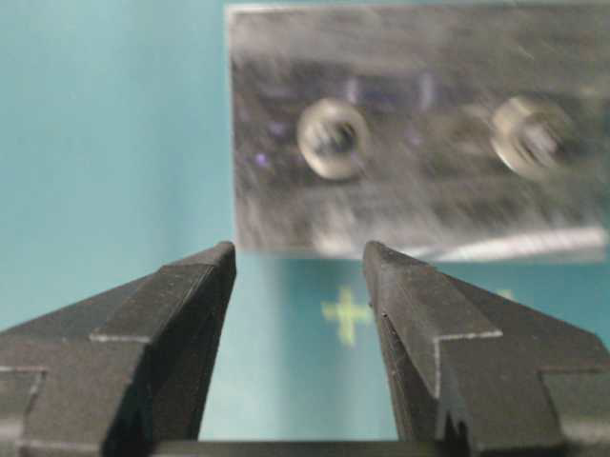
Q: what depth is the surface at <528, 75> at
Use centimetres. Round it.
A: The depth is 23 cm.
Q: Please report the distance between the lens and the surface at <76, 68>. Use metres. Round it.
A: About 0.28 m from the camera.
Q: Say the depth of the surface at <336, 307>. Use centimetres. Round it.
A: Maybe 29 cm.
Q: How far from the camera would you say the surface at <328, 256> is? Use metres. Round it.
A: The camera is 0.26 m from the surface at <328, 256>.
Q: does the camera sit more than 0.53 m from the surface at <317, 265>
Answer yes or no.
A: no
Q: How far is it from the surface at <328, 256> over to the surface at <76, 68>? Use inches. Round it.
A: I'd say 6 in.
